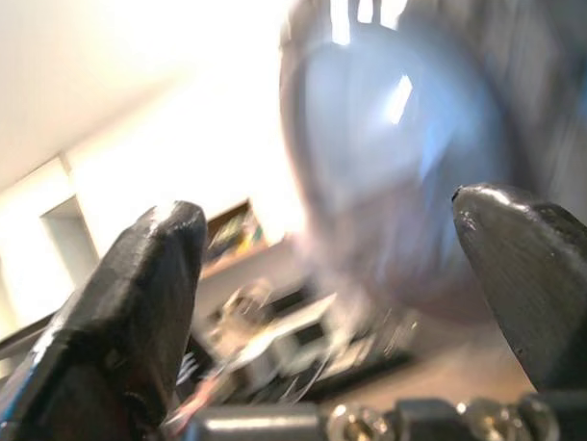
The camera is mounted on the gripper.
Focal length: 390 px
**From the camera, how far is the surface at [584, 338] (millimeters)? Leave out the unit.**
62

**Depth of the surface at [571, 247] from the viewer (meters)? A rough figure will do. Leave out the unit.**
0.06

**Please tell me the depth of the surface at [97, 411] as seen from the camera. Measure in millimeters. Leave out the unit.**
66

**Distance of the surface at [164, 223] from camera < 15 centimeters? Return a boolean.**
true

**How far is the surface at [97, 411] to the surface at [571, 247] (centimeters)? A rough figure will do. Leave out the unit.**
8

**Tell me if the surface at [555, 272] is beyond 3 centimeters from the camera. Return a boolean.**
true

